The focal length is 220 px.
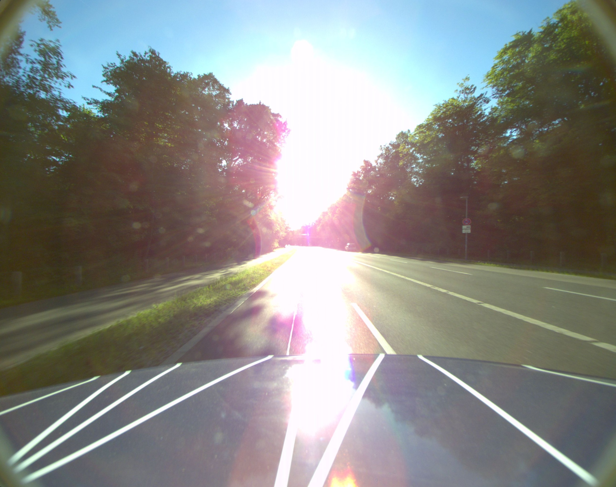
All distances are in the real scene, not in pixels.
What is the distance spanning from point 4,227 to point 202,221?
35.7ft

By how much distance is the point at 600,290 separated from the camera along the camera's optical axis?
22.0 ft

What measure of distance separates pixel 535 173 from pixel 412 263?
10.4 metres

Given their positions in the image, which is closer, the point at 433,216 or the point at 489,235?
the point at 489,235

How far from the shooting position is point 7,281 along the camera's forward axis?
22.8 feet

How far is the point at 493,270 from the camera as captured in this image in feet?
37.7

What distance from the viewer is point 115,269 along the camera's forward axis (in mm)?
10285

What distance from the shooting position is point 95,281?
881 cm

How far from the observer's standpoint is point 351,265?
54.8ft

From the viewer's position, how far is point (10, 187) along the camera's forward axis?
630 cm

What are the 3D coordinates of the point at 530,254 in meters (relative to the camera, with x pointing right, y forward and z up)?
(15.48, 15.12, -0.57)

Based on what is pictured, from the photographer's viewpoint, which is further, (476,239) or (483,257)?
(476,239)

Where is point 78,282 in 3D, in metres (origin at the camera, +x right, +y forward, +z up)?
(-8.18, 7.67, -1.31)

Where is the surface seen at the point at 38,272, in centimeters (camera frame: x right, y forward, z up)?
(-895, 716, -89)

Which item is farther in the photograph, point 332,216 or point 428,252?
point 332,216

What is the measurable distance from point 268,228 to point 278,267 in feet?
90.6

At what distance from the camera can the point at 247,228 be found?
29499 mm

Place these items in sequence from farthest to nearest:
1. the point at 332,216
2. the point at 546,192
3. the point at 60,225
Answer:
the point at 332,216
the point at 546,192
the point at 60,225

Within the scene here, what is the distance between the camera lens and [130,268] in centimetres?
1105

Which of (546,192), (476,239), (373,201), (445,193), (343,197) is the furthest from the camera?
(343,197)

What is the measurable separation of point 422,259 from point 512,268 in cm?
740

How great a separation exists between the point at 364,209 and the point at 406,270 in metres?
34.4

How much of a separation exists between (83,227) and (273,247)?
48138mm
